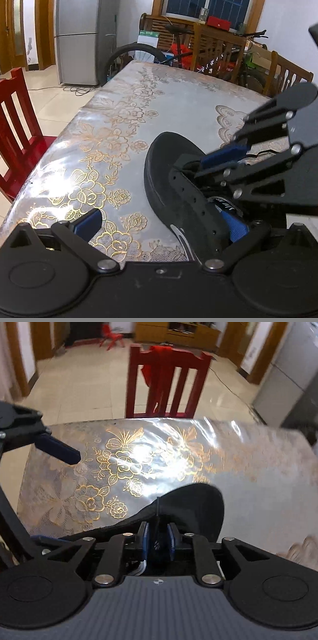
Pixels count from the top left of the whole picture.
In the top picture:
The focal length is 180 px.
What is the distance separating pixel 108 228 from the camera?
8.84 inches

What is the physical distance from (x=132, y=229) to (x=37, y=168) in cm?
19.8

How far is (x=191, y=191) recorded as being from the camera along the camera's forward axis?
0.600 ft

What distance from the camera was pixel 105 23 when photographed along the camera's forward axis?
1.454m

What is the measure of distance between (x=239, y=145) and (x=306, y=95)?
0.080 m

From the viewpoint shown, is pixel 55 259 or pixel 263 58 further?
pixel 263 58

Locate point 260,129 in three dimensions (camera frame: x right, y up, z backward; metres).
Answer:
(0.088, 0.026, -0.142)

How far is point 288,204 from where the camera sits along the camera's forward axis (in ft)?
0.277

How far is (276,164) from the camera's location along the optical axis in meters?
0.107

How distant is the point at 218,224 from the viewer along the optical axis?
0.421 feet

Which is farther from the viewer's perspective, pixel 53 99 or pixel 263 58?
pixel 53 99

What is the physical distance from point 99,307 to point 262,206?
11.3 centimetres

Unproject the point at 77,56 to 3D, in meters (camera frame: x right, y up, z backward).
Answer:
(-0.888, 1.117, -1.617)

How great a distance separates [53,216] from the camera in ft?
0.722

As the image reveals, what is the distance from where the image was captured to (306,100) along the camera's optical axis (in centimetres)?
10.9

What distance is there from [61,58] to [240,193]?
223.2cm

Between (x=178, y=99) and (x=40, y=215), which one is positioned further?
(x=178, y=99)
